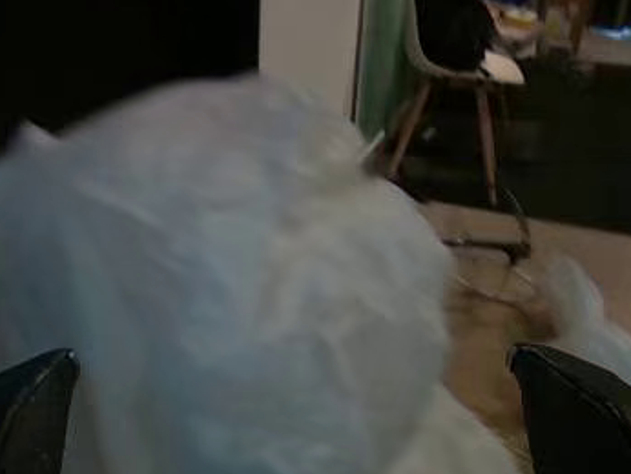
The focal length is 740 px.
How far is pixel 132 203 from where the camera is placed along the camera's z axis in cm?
11.7

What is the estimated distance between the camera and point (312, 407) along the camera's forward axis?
110 mm

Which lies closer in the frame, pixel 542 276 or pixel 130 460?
pixel 130 460

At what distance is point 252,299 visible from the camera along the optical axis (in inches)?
4.44

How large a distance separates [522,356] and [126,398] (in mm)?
59

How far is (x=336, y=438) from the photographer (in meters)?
0.112

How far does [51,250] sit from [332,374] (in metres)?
0.049

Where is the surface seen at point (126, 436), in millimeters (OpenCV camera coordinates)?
(-28, 30, 106)

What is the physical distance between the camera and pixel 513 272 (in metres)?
0.438

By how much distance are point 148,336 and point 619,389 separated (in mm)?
64

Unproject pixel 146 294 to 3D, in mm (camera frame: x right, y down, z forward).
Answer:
(-26, 9, 111)

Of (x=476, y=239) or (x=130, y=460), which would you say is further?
(x=476, y=239)

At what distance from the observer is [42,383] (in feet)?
0.306

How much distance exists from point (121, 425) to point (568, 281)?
314 mm

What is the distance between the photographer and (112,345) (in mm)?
108

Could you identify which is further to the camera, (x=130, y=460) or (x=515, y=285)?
(x=515, y=285)

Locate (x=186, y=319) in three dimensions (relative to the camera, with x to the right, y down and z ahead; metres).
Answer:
(-0.019, 0.012, 0.110)

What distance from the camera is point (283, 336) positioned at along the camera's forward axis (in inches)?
4.39

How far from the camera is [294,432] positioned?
10.8 centimetres

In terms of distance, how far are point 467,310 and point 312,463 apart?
309 mm
